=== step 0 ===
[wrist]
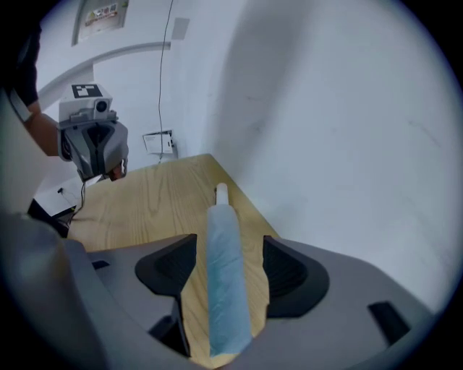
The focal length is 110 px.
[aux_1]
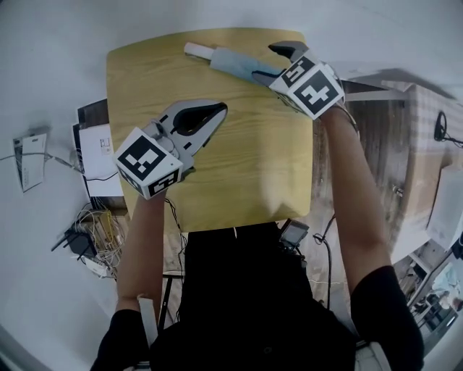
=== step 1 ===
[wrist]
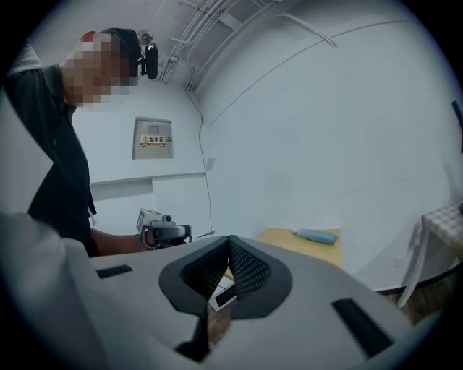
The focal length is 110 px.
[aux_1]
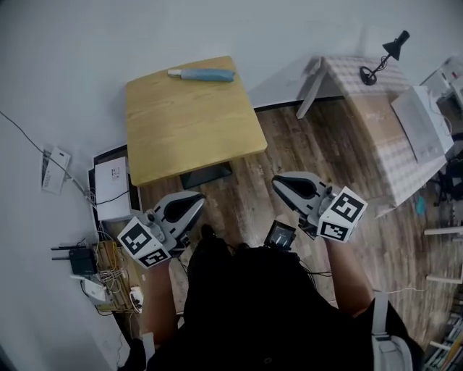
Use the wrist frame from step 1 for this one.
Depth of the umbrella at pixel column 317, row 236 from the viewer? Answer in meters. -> 0.519 meters
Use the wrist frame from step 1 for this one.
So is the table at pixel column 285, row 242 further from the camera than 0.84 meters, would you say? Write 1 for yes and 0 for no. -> 0
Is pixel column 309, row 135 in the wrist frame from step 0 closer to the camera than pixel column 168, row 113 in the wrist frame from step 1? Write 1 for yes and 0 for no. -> 1
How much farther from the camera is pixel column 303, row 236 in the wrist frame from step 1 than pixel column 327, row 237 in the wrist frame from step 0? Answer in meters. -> 0.465 meters
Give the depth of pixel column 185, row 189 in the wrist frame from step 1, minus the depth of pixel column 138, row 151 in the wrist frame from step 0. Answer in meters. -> 0.393 meters
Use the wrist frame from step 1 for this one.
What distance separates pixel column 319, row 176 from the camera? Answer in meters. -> 0.625 meters
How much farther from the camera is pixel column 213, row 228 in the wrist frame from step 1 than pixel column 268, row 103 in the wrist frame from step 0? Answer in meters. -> 1.185 meters
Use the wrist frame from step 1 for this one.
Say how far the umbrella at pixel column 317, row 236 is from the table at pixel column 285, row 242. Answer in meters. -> 0.208 meters
